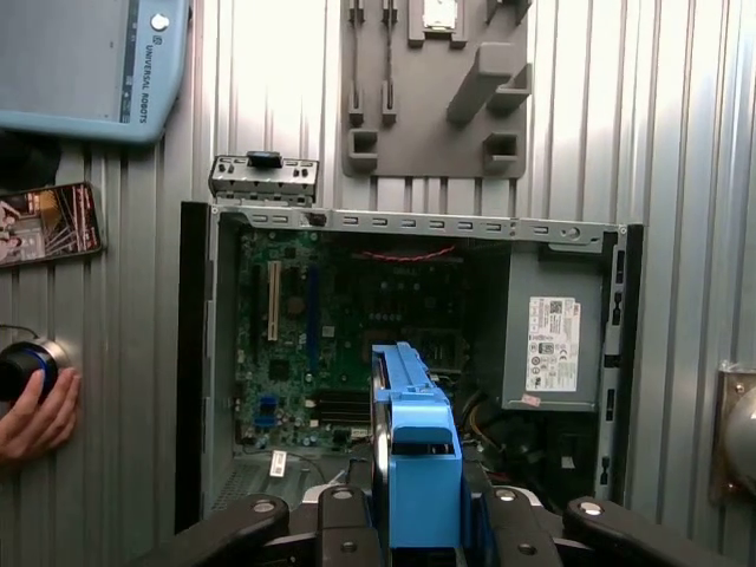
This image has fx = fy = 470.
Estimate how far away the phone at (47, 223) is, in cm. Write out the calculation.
Physical span: about 7.8 cm
Endpoints: (43, 188), (53, 259)
Apparent span = sqrt((53 - 43)^2 + (259 - 188)^2) = 72 px
Distance = focal length * physical span / apparent span = 470 * 7.8 / 72 = 50.9 cm
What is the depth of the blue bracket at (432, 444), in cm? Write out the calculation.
Physical span: about 2.0 cm
Endpoints: (391, 449), (459, 442)
Apparent span = sqrt((459 - 391)^2 + (449 - 442)^2) = 68 px
Distance = focal length * physical span / apparent span = 470 * 2.0 / 68 = 13.8 cm
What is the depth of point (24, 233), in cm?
50.5
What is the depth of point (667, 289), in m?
0.540
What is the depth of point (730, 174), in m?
0.536
